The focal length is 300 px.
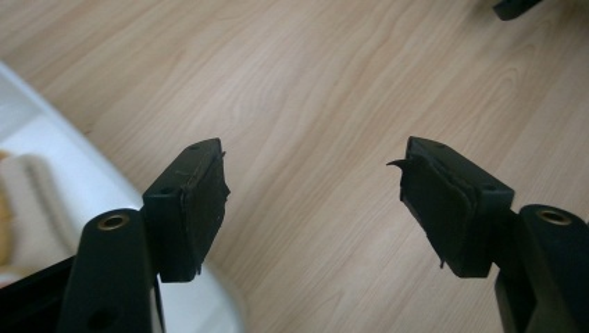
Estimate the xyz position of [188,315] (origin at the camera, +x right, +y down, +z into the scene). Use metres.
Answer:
(-0.073, 0.102, 0.206)

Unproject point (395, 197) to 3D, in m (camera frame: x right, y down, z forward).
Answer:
(0.080, 0.025, 0.240)

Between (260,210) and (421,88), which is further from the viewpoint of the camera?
(421,88)

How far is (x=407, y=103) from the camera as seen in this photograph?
0.266 meters

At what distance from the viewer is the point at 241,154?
242mm

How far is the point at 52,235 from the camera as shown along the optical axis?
0.639 ft

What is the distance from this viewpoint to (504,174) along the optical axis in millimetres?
253

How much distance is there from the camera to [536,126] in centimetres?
26.9

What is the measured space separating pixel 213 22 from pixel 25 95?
16.5 centimetres

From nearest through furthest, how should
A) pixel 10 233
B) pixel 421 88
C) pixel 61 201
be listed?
pixel 10 233 → pixel 61 201 → pixel 421 88

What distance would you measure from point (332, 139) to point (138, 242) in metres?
0.201

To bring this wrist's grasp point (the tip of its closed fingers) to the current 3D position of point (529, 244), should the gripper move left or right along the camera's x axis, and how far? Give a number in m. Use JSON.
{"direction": "right", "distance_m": 0.045}

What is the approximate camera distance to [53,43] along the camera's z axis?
25.8 cm

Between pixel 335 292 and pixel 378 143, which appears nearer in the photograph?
pixel 335 292

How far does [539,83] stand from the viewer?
0.283m

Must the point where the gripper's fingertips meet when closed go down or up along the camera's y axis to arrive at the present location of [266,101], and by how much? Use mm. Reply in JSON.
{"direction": "up", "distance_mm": 51}

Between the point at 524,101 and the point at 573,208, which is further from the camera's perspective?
the point at 524,101

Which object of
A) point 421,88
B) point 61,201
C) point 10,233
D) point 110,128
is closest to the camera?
point 10,233

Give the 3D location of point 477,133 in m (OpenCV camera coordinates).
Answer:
(0.159, -0.029, 0.262)

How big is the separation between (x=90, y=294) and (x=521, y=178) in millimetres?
304

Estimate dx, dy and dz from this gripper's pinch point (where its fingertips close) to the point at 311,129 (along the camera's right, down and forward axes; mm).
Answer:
(10, -26, 145)

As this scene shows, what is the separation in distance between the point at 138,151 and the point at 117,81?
68 mm

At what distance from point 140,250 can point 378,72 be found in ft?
0.844

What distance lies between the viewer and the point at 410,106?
0.869ft

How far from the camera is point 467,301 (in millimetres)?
223

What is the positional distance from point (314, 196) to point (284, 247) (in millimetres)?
46

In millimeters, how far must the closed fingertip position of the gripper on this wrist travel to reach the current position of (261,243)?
135
